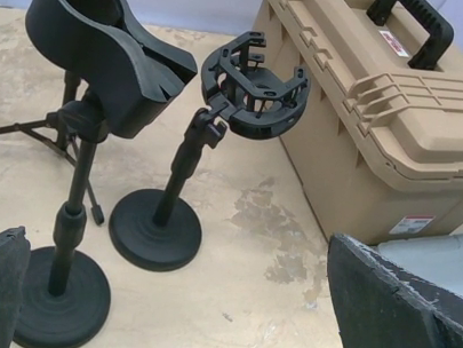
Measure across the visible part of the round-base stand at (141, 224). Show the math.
Physical size ≈ 10.8 cm
Endpoints: (112, 211), (197, 250)
Apparent size = √((197 − 112)² + (250 − 211)²) = 94 px
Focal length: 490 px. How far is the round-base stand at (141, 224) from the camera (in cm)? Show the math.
Distance = focal length × physical size / apparent size = 490 × 10.8 / 94 = 56.3 cm
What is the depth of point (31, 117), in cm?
64.4
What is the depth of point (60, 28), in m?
0.26
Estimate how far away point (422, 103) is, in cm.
54.0
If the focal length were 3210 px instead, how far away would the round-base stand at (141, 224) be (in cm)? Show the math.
Distance = focal length × physical size / apparent size = 3210 × 10.8 / 94 = 368.8 cm
